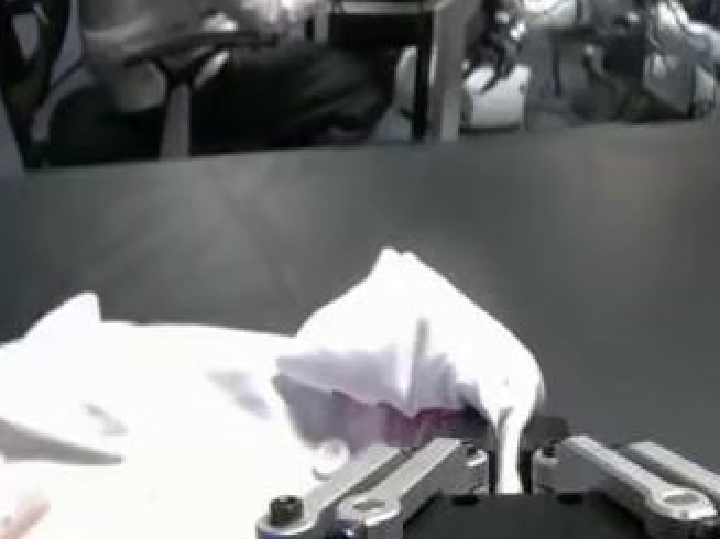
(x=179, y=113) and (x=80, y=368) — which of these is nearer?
(x=80, y=368)

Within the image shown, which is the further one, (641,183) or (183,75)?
(183,75)

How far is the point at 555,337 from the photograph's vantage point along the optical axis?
364 mm

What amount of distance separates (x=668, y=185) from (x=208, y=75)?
118.7cm

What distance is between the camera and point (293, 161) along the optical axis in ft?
1.744

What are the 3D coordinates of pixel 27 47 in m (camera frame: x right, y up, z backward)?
(-0.661, 0.450, -1.566)

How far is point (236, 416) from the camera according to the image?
0.311 meters

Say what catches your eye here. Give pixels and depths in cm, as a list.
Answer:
- T-shirt (408, 353): 27.2 cm

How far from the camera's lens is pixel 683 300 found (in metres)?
0.394

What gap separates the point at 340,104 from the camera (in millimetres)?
1612

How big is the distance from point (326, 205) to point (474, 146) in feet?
0.516

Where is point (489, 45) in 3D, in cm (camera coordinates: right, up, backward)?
(36.8, 63.3, -199.8)

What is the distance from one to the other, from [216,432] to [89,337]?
0.253 feet

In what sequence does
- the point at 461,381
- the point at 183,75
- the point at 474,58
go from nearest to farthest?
the point at 461,381 < the point at 183,75 < the point at 474,58

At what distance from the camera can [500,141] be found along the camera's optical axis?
1.913 feet

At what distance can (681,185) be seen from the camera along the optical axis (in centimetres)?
52.5

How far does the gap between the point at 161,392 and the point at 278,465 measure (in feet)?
0.195

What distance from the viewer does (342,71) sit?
161.5cm
